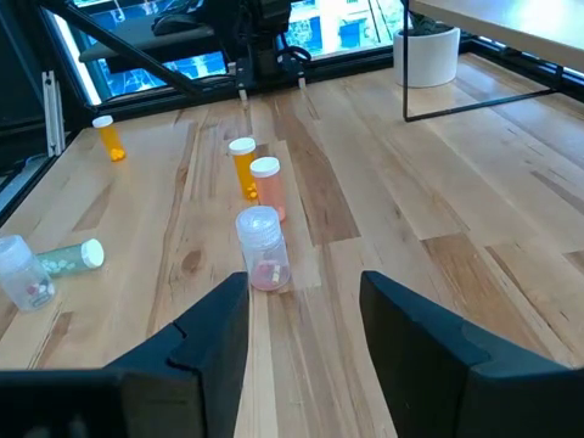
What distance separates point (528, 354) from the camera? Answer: 63 mm
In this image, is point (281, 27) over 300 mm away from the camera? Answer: yes
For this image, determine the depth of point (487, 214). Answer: 347 mm
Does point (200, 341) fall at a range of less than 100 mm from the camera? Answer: yes
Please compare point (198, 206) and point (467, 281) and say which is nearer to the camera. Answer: point (467, 281)
